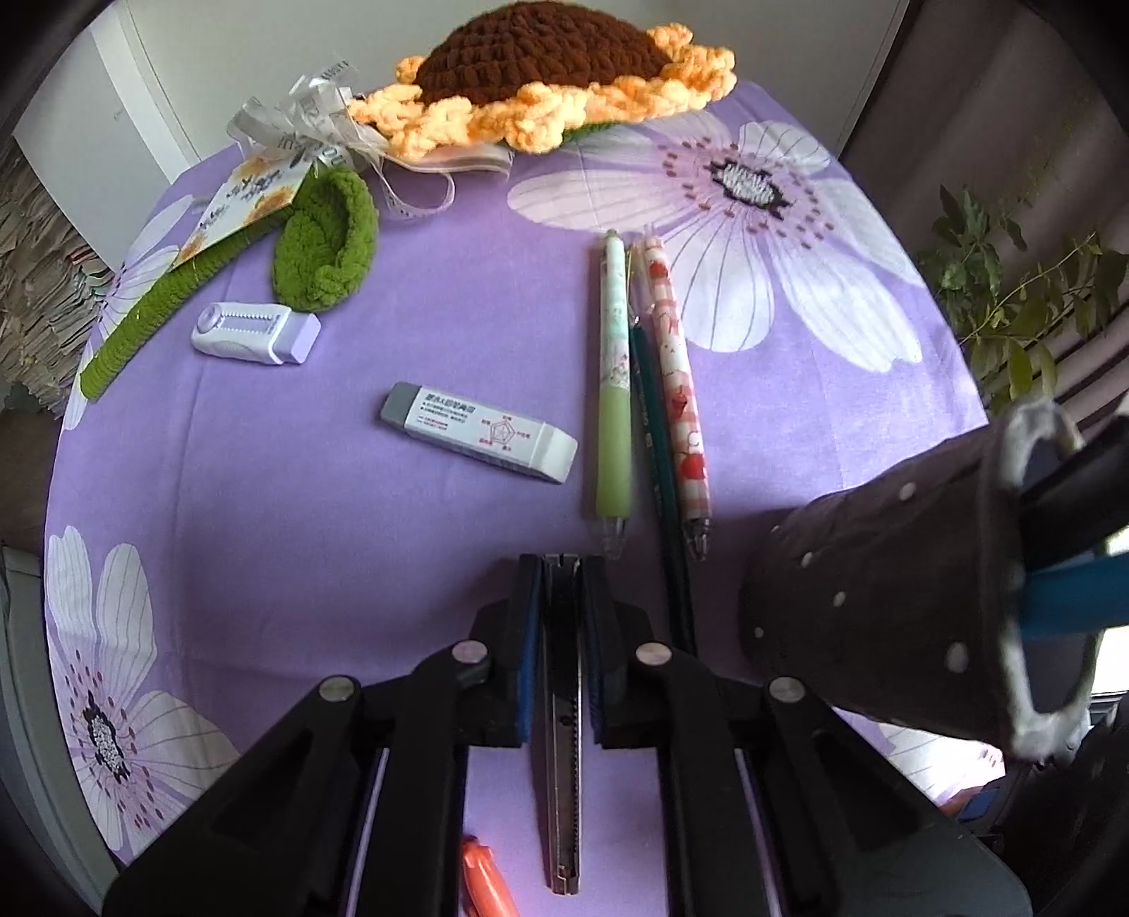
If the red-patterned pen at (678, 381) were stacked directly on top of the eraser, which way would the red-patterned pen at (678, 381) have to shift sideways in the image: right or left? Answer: left
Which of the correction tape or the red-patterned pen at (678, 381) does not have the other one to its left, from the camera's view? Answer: the correction tape
